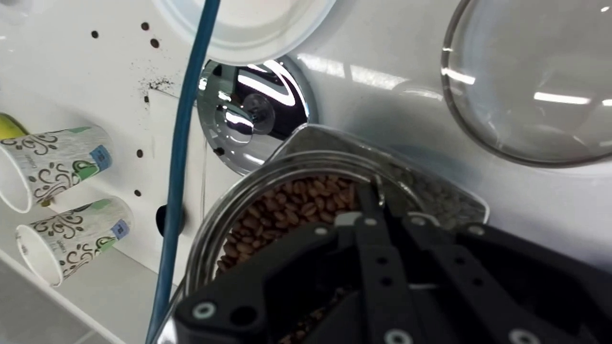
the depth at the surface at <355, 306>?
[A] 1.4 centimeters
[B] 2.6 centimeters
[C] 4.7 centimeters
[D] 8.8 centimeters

D

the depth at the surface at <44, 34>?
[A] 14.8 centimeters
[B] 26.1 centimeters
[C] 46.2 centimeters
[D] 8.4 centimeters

C

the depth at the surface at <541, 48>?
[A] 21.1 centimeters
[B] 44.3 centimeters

A

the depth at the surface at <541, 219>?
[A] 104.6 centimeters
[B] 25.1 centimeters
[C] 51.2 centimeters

B

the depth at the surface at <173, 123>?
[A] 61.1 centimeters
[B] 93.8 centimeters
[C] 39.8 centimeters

C

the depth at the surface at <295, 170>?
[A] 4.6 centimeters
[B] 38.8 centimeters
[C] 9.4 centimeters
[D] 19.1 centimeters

D

